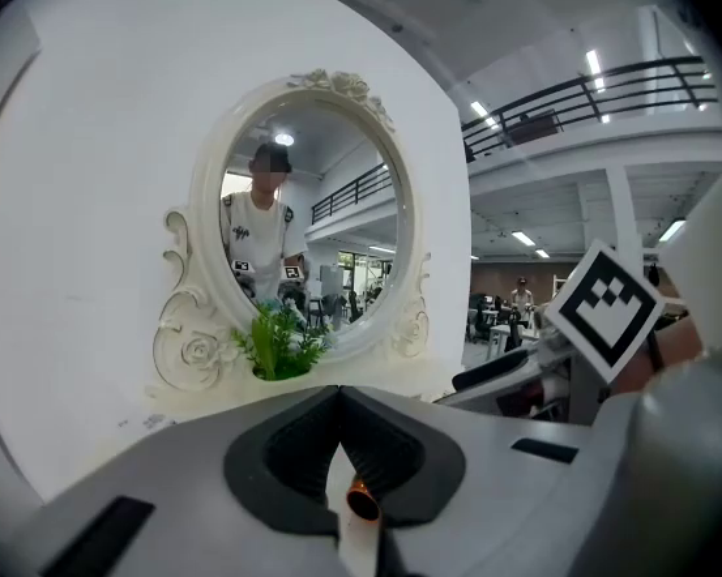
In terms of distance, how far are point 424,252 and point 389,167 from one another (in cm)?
26.5

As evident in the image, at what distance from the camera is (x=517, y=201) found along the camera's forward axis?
2.585 metres

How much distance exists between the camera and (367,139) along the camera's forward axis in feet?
1.533

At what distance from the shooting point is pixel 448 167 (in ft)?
2.228

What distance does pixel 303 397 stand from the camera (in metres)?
0.087

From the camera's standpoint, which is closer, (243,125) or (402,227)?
(243,125)

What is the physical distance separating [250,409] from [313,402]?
29 millimetres

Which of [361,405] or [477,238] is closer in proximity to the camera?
[361,405]

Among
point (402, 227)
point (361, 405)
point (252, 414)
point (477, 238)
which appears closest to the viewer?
point (252, 414)

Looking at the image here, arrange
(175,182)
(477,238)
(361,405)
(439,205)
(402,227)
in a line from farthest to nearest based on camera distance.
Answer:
(477,238) → (439,205) → (402,227) → (175,182) → (361,405)

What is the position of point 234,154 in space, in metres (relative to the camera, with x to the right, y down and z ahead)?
(-0.228, -0.249, 0.277)

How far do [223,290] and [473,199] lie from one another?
11.314 ft

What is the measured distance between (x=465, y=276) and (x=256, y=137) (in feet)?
2.734

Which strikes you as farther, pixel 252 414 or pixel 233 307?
pixel 233 307

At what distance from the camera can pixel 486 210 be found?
3.305 meters

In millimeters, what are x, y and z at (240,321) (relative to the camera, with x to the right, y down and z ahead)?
(-203, 57, 296)

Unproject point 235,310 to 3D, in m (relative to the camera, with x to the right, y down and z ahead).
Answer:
(-0.210, 0.037, 0.292)

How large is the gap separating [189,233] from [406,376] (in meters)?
0.573

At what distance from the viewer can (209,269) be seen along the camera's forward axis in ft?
0.878

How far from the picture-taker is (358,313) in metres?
0.484

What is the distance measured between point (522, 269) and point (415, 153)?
641.7cm

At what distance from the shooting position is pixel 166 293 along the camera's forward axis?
23.1cm

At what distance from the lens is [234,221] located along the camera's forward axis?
30.1 centimetres
